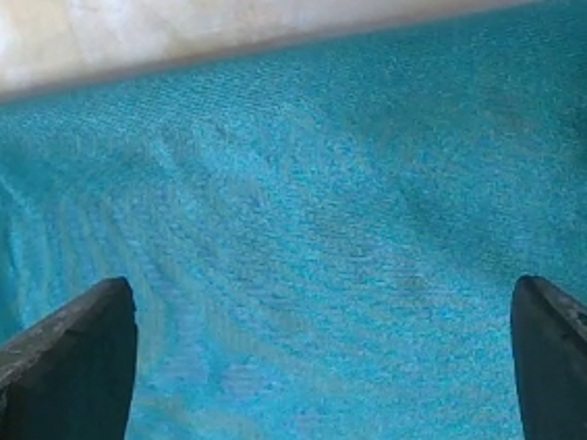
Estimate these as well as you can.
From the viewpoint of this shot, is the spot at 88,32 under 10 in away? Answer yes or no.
Yes.
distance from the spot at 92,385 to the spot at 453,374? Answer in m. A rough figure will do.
Straight line: 0.08 m.
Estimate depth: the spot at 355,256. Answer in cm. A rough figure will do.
Roughly 18 cm.
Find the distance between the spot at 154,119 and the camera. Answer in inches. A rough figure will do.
I'd say 8 in.
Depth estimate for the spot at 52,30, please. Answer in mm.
Roughly 201 mm.
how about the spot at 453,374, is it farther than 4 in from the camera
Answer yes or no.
Yes.
